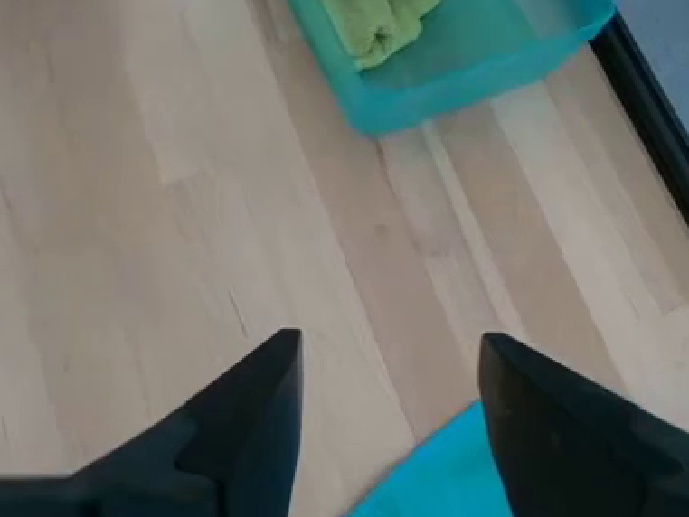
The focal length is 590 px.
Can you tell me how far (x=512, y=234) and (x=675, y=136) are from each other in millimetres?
150

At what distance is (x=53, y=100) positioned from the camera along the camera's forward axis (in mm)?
380

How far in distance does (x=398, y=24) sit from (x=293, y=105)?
0.310 ft

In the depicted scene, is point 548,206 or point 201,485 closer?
point 201,485

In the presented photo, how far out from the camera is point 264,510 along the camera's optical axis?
0.074 m

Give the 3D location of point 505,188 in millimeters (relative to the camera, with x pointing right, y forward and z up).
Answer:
(111, 405, 48)

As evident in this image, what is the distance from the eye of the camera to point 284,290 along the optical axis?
36.3 cm

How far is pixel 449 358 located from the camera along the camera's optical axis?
1.197ft

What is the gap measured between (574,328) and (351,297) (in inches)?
5.81

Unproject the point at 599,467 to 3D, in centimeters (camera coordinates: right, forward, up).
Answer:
(2.9, 6.6, -2.4)

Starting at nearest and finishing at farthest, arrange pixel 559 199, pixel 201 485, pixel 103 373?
pixel 201 485 < pixel 103 373 < pixel 559 199

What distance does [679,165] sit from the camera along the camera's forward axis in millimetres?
421

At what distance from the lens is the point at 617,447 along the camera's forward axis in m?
0.064

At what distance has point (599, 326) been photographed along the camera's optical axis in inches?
15.16

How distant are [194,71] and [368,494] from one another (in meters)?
0.293

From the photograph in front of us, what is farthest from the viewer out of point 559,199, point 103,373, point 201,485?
point 559,199

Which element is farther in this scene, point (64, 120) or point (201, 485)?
point (64, 120)

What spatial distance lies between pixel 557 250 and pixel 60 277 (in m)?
0.317

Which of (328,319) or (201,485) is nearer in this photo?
(201,485)

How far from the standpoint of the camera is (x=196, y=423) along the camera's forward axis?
0.068 m

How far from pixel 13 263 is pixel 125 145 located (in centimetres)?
9.9

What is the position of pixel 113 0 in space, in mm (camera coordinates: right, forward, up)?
(-160, 406, 178)

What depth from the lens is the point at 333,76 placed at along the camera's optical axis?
15.54 inches
